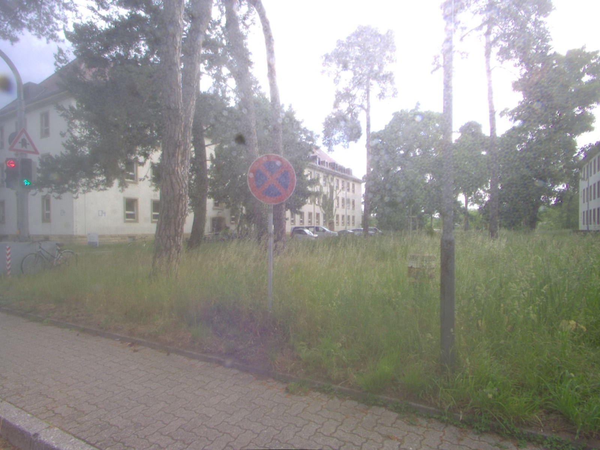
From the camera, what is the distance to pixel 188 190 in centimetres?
716

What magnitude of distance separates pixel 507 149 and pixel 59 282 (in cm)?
4822

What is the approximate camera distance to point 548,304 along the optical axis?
3826mm

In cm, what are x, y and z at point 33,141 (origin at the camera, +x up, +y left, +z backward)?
(243, 812, -1087)

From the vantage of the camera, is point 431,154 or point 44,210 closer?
point 44,210

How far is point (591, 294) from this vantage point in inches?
150

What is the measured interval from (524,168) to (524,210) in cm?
494

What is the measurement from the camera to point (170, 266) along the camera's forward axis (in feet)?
22.3

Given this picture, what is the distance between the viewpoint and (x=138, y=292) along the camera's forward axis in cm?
542

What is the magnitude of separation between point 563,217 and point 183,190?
283 ft

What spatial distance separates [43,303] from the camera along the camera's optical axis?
616cm

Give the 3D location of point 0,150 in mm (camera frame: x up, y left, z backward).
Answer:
(7079, 29538, -35050)

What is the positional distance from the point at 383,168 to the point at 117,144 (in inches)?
1701

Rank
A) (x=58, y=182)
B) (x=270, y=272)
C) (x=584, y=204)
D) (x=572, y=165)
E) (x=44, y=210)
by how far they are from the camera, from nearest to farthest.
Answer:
1. (x=270, y=272)
2. (x=58, y=182)
3. (x=44, y=210)
4. (x=572, y=165)
5. (x=584, y=204)

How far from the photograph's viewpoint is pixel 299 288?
16.4 feet

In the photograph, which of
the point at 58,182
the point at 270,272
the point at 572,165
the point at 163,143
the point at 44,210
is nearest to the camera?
the point at 270,272

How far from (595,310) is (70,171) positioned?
57.2 ft

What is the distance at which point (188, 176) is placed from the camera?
722cm

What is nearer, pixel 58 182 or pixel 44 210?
pixel 58 182

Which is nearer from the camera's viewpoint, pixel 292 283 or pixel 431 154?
pixel 292 283

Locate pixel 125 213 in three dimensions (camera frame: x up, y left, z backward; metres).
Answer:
(0.95, 15.79, -32.50)

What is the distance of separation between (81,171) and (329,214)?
5740 cm

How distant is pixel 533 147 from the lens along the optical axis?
42981mm
